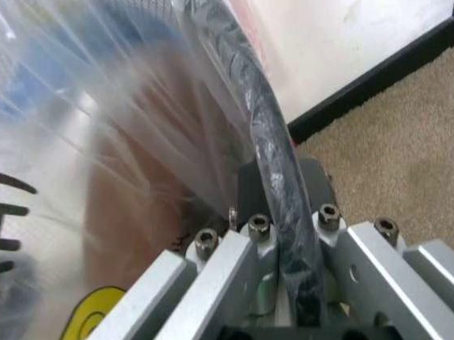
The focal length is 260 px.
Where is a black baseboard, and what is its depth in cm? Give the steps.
Position in the image: (425, 49)
Edges: (372, 68), (386, 88)
Apparent size = sqrt((386 - 372)^2 + (88 - 68)^2) = 24 px
Actual size: about 4.7 cm
Distance = focal length * actual size / apparent size = 260 * 4.7 / 24 = 50.9 cm
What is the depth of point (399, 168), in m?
0.431
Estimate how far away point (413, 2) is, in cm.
41.6
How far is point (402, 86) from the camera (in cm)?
48.5
